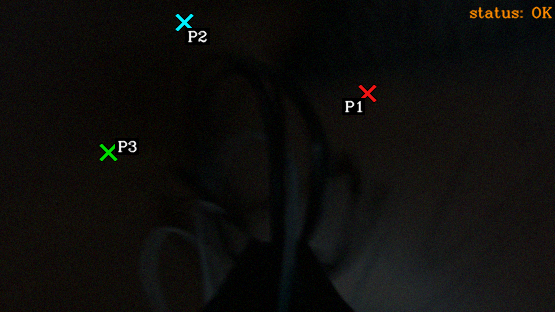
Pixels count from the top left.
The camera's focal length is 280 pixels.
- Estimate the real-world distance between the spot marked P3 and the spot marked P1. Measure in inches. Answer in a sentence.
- The actual distance between the spot marked P3 and the spot marked P1 is close to 8.0in.
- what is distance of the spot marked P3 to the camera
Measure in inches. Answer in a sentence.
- Looking through the camera, the spot marked P3 is about 8.3in away.
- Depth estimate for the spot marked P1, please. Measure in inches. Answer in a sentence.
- From the viewpoint of this photo, the spot marked P1 is 8.8in away.
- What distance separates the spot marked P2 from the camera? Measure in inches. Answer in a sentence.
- Relative to the camera, the spot marked P2 sits at a depth of 8.3in.
